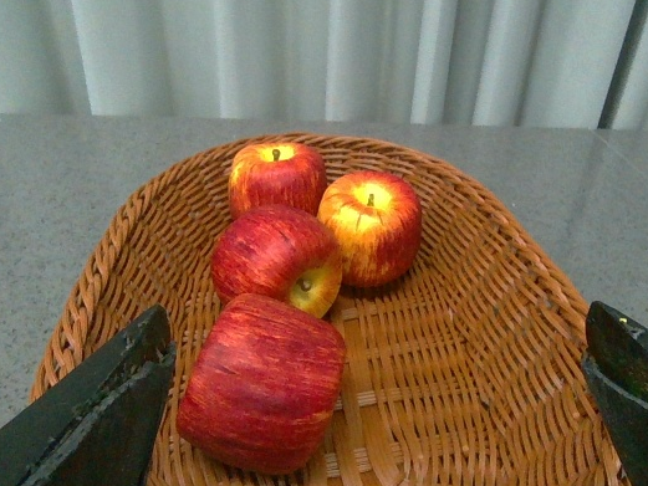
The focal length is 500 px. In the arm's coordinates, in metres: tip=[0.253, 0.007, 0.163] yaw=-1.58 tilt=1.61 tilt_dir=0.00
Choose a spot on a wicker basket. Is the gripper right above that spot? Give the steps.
Wicker basket: at (475, 373)
Spot straight below the gripper: below the picture
Offset right in the picture: about 0.077 m
Offset up in the picture: about 0.114 m
Picture right, in the arm's axes = (cos(yaw), sin(yaw)) = (cos(-1.58), sin(-1.58)) = (-0.009, -1.000)
Picture up, in the arm's axes = (-sin(yaw), cos(yaw)) = (1.000, -0.009)
Move = offset right * picture right + offset up * picture up = 0.077 * (-0.009, -1.000) + 0.114 * (1.000, -0.009) = (0.113, -0.078) m
Target = tip + move = (0.253, 0.007) + (0.113, -0.078) = (0.366, -0.071) m
Length of the move = sqrt(0.113^2 + (-0.078)^2) = 0.137 m
Lined up (within 0.02 m)? 0.137 >= 0.02, so no
